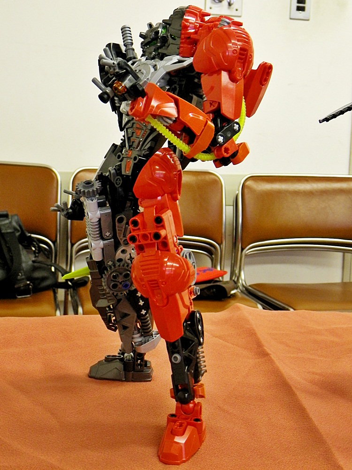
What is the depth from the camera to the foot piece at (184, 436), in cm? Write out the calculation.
Edge pixels: (193, 400), (176, 465)
Actual size across the line of sight ≈ 4.2 cm
Size in the image = √((193 - 176)² + (465 - 400)²) = 67 px
Focal length ≈ 570 px
Distance = focal length × actual size / size in the image = 570 × 4.2 / 67 = 35.7 cm
